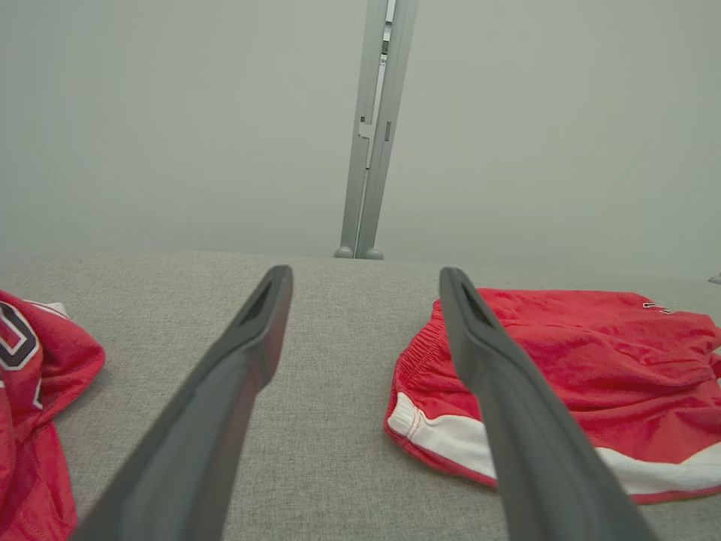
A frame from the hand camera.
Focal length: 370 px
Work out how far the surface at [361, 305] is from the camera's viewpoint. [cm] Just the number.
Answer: 36.1
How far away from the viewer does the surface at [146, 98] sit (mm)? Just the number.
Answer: 594
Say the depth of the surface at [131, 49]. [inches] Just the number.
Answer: 21.9
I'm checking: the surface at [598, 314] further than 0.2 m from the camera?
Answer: Yes
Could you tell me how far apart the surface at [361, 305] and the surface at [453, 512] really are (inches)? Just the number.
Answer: 7.6
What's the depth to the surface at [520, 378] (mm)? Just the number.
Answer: 71
